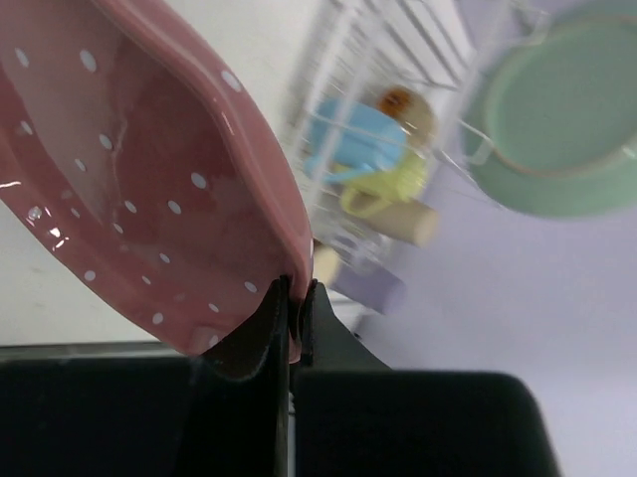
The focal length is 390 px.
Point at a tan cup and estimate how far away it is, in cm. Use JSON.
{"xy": [410, 223], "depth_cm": 57.0}
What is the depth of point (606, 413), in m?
0.71
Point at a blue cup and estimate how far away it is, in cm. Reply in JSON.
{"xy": [365, 154], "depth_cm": 46.4}
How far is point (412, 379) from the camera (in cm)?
3.2
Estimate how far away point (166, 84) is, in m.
0.11
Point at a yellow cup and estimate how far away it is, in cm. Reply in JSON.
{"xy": [399, 184], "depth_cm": 51.4}
